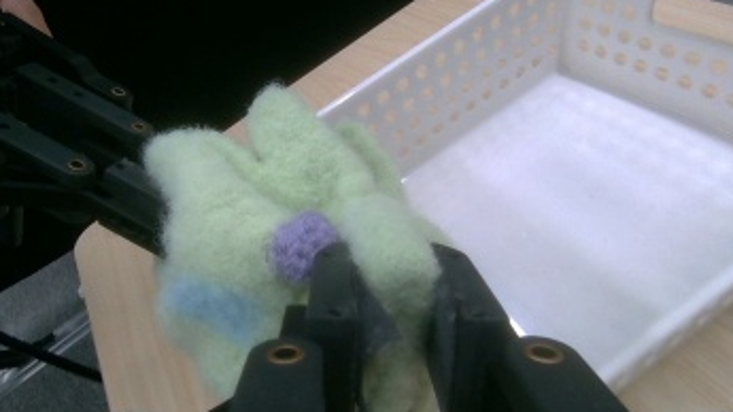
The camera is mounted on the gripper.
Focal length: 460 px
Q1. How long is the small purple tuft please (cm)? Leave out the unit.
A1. 1.4

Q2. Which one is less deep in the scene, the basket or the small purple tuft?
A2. small purple tuft

